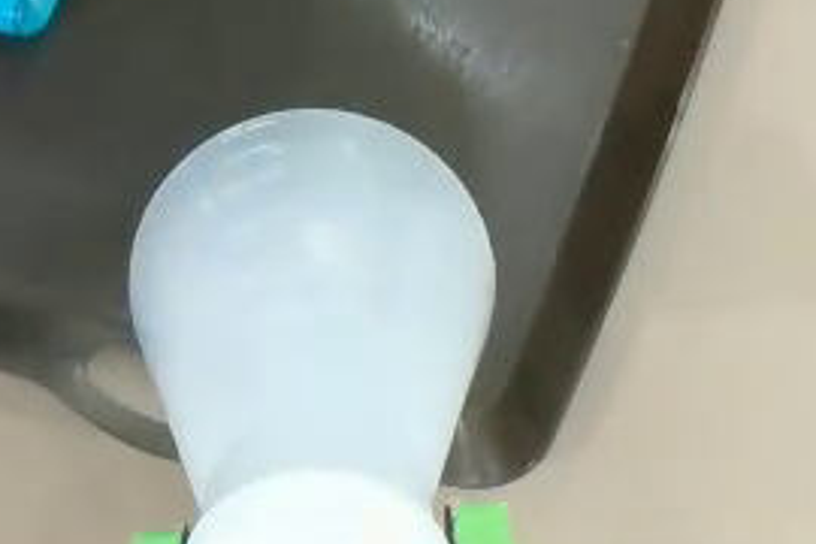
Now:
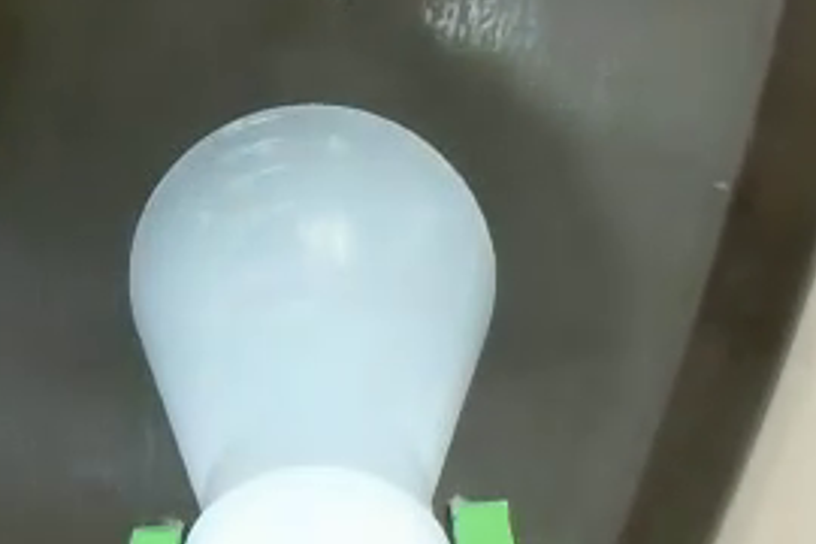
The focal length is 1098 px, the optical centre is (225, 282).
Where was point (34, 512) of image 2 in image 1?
[86, 254]
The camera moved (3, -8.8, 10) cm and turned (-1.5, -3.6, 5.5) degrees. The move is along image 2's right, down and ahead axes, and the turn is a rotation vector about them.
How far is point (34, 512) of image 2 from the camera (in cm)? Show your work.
Same point in image 1: (86, 254)
Lens distortion: small
Corrected for the turn = (86, 254) rotated by (1.5, 3.6, -5.5) degrees = (152, 236)
Disparity in y = 236 − 512 = -276 px
Pixels from centre = 236 − 282 = -46 px
Depth = (focal length × move down − pixels from centre × move ahead) ÷ disparity = (1098 × (-8.8) − (-46) × 10) ÷ (-276) = (-9662.4 − (-460)) ÷ (-276) = -9202.4 ÷ (-276) = 33.3 cm
